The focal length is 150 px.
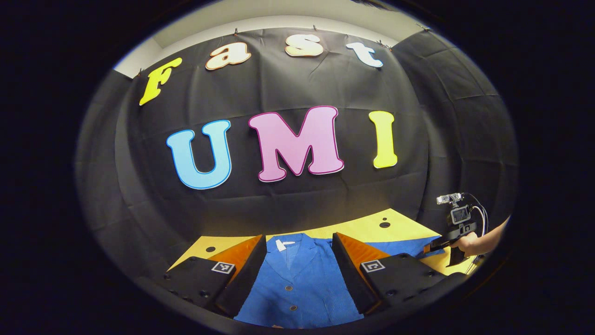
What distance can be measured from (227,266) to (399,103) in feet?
2.943

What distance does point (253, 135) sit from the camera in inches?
21.54

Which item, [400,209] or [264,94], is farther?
[400,209]

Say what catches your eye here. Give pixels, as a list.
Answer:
- sleeve [399, 246]
- yellow wooden table [367, 228]
- blue button-front garment [297, 284]

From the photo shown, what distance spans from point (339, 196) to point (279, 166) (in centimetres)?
30.9

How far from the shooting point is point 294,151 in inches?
22.43

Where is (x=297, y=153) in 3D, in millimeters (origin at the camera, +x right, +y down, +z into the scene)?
(1, -76, 571)

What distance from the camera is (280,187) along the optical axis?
61.9 centimetres

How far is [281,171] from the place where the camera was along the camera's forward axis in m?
0.584

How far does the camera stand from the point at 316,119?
54.5 cm

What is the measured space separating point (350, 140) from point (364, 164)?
0.452ft

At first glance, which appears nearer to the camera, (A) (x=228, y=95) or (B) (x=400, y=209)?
(A) (x=228, y=95)

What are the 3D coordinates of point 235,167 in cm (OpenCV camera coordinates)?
(-24.8, -1.6, 56.7)

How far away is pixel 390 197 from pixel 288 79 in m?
0.811

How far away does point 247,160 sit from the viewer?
565mm

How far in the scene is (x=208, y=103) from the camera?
1.615ft

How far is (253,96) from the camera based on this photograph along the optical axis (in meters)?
0.511
